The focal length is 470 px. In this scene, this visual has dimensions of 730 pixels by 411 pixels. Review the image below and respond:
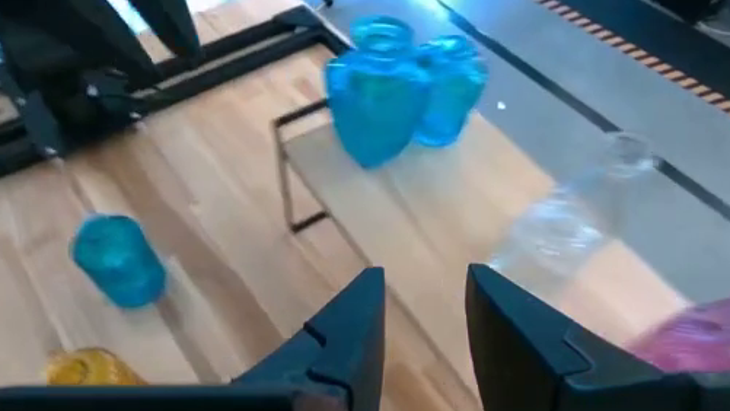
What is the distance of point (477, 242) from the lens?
0.397 meters

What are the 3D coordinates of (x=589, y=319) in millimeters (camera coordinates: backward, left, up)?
(-361, -175, -89)

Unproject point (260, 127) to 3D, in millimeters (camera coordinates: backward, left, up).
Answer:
(-661, 145, 108)

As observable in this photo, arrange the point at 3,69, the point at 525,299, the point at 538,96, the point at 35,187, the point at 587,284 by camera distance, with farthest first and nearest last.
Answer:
the point at 538,96, the point at 3,69, the point at 35,187, the point at 587,284, the point at 525,299

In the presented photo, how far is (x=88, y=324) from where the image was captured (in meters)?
0.489

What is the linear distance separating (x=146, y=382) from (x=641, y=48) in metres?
2.546

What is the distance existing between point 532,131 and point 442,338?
66.93 inches

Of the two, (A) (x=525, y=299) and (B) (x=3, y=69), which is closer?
(A) (x=525, y=299)

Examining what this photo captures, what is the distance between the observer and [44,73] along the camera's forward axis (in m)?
0.522

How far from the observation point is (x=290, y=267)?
53.9 centimetres

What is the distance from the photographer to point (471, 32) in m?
2.269

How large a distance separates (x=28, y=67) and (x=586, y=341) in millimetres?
607

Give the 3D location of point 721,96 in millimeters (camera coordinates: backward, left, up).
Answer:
(-2055, -1611, 490)

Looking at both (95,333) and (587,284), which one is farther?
(95,333)

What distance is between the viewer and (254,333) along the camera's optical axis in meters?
0.492

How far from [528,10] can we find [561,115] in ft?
2.491

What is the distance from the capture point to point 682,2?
7.795ft

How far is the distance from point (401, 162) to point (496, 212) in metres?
0.098

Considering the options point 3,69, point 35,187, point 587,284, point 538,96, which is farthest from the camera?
point 538,96

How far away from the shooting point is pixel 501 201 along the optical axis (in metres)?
0.423

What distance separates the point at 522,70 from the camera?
6.930ft

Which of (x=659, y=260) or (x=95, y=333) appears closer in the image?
(x=95, y=333)

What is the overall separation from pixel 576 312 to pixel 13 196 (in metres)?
0.630
